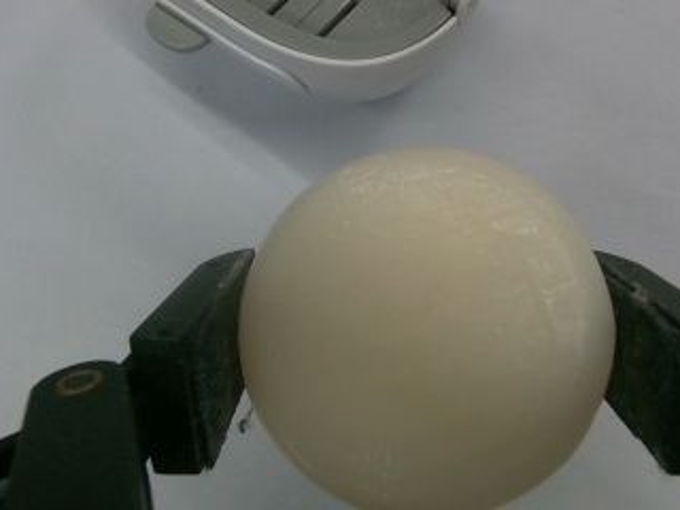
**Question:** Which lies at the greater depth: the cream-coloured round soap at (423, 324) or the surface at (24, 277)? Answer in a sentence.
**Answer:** Of the cream-coloured round soap at (423, 324) and the surface at (24, 277), the more distant from the viewpoint is the surface at (24, 277).

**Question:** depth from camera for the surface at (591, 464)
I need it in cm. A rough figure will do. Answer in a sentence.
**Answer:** The surface at (591, 464) is at a depth of 14 cm.

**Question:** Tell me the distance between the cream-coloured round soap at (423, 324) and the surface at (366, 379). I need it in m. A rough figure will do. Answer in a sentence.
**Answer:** Measured point to point, the cream-coloured round soap at (423, 324) and the surface at (366, 379) are 0.01 m apart.

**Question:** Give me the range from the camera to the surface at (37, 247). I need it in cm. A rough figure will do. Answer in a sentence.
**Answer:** The surface at (37, 247) is at a depth of 18 cm.

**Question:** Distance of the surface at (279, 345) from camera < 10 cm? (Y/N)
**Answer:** Y

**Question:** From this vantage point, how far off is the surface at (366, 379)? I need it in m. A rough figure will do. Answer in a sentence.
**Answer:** The distance from the camera to the surface at (366, 379) is 0.06 m.

